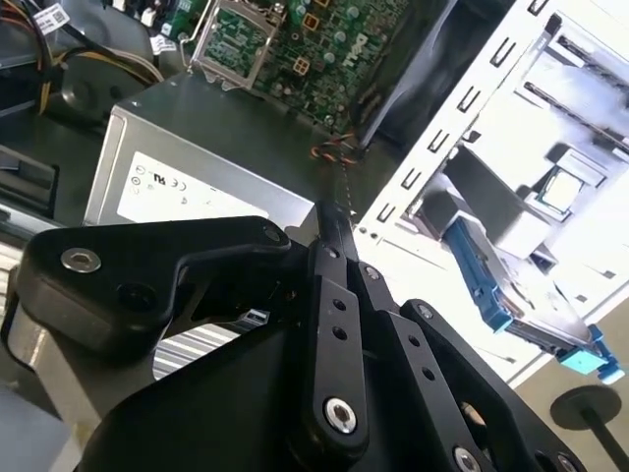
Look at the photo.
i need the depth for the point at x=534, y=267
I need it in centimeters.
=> about 35.9 centimeters
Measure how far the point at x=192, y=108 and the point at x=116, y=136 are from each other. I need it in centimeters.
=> about 5.4 centimeters
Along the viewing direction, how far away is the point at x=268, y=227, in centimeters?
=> about 11.3 centimeters
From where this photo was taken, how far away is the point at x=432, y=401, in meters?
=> about 0.074 meters
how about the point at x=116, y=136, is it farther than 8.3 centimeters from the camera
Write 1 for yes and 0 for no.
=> 1
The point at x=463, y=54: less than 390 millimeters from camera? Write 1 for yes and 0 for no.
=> 1
